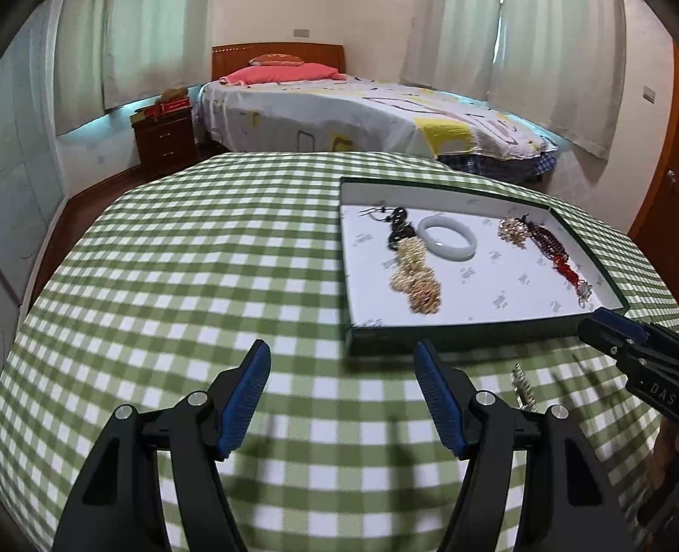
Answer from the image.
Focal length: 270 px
1. How far does the wooden nightstand at column 164, row 133 sit from the green-and-white checked cloth at column 188, row 275? [centimeters]
~192 cm
2. nearer the camera? the bed at column 365, row 110 or the green-and-white checked cloth at column 188, row 275
The green-and-white checked cloth
3. Estimate the real-world distance between the red tassel at column 567, row 271 and the bed at column 365, row 110. [centimeters]
~56 cm
4. What's the range from the camera to the surface at column 217, row 69? [centimeters]
~157 cm
5. In three-dimensional space, how far apart are the surface at column 401, row 365 and the surface at column 122, row 391? [centimeters]
~20 cm
6. More than 70 cm between the camera and the wooden nightstand at column 164, row 133?
Yes
7. I'm wondering how far the surface at column 380, row 294 is from the surface at column 328, row 426. [centimeters]
~11 cm
8. Find the distance between the red tassel at column 567, row 271 and the camera. [centimeters]
~25 cm
